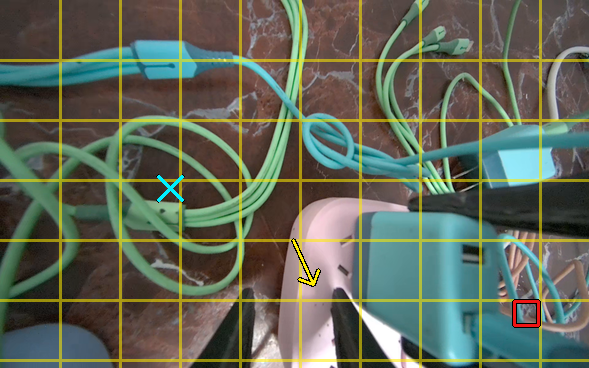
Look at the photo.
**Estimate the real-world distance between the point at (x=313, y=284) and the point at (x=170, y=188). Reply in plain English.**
It's about 3.3 inches.

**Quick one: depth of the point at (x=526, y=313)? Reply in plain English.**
I'd estimate 8.3 inches.

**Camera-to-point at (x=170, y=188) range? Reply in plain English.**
4.1 inches or so.

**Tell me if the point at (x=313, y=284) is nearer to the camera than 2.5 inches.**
no

